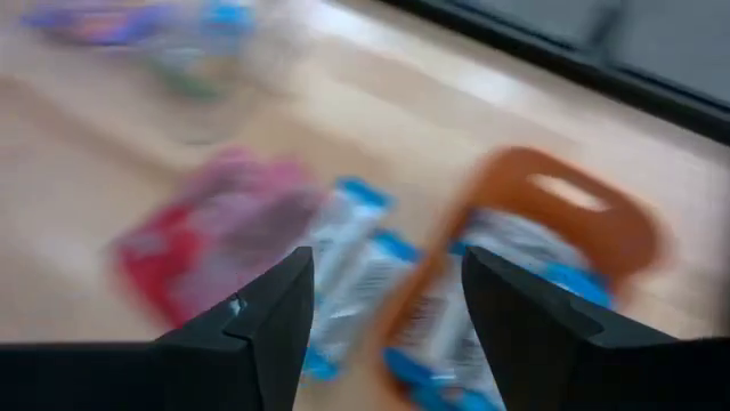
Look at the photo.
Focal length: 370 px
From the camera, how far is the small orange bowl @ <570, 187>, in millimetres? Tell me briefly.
Roughly 210 mm from the viewpoint.
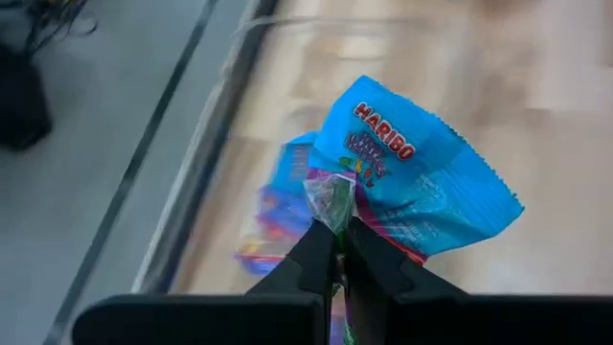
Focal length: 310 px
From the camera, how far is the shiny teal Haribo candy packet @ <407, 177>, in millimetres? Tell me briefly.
Roughly 106 mm from the viewpoint.
